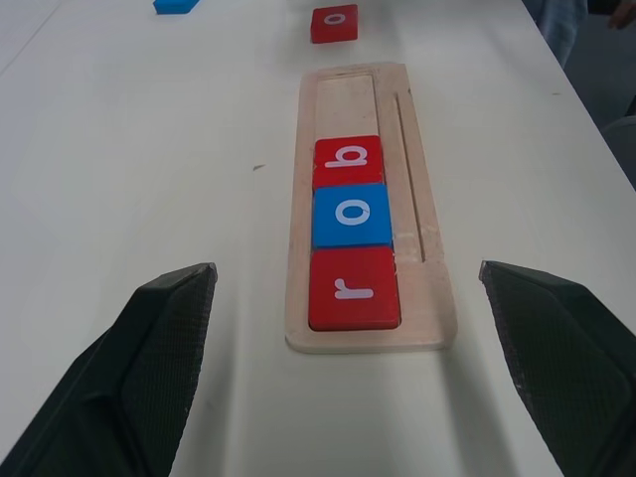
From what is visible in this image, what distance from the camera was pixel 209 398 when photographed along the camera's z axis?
0.129 m

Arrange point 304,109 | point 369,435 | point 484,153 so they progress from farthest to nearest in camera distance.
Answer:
point 304,109, point 484,153, point 369,435

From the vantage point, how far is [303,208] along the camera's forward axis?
0.164m

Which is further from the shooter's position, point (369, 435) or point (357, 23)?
point (357, 23)

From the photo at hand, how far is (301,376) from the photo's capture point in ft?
0.421

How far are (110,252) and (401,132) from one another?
0.469 feet

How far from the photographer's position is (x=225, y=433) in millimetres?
122

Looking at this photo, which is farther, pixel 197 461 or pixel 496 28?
pixel 496 28

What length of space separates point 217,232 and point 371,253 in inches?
2.77

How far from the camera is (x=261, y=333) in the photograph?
139 millimetres

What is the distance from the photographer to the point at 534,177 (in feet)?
0.533

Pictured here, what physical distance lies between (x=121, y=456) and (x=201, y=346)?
35 millimetres

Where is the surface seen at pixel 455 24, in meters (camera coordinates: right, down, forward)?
(0.085, -0.133, 0.239)

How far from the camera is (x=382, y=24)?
0.251 meters

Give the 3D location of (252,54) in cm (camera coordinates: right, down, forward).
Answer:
(-4.2, -12.1, 25.4)

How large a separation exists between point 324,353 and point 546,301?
0.074 metres

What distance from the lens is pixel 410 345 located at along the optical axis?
12.4cm

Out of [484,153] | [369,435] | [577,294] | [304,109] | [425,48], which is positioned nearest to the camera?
[577,294]

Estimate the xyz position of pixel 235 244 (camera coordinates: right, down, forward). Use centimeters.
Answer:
(-3.5, 0.2, 16.5)

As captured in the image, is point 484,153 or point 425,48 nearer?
point 484,153

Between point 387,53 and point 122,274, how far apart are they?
0.616 ft

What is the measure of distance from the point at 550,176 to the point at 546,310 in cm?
10.7

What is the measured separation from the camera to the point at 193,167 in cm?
19.8
